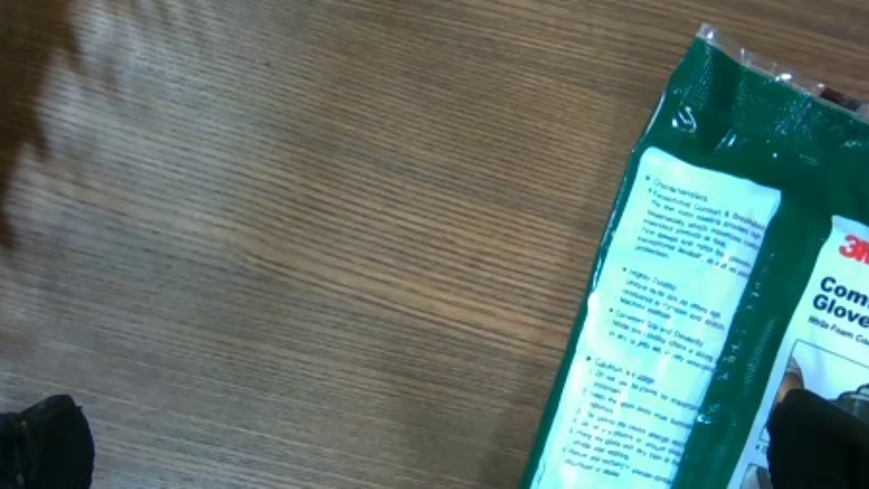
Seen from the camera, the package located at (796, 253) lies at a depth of 221 millimetres.
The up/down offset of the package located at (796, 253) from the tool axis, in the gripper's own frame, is 39 millimetres down.
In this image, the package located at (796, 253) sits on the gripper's right.
